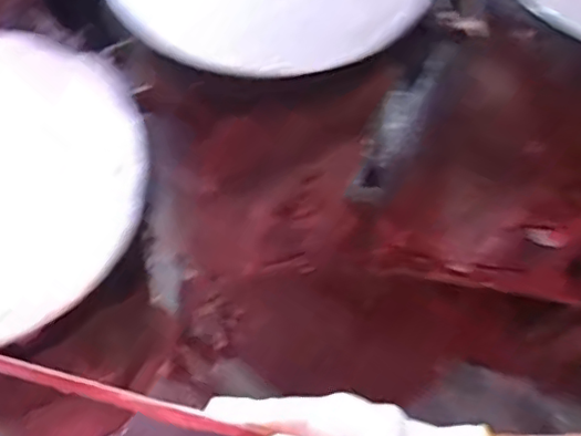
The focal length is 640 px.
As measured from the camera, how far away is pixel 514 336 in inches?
58.16

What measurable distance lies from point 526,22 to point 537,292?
581 millimetres

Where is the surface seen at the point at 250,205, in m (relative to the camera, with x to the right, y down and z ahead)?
(-0.065, -0.018, 0.986)

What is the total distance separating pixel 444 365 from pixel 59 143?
3.819 feet

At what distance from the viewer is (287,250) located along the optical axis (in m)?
1.086

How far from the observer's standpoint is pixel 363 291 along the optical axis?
1495 millimetres

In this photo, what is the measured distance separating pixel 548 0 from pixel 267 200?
472 mm

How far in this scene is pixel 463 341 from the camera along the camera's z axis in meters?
1.517

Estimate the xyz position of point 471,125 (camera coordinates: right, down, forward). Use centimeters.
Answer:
(24.6, -12.6, 98.9)

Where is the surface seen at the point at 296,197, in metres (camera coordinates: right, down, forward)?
(0.003, -0.029, 0.996)

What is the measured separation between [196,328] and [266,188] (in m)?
0.568

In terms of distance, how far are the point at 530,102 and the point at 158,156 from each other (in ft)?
1.625

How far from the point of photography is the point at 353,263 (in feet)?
4.820

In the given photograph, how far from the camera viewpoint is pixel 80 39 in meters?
1.302

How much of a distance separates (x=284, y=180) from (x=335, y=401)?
0.549m

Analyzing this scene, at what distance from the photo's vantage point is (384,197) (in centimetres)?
161.3

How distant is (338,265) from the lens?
1466mm

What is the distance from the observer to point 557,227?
1073 millimetres
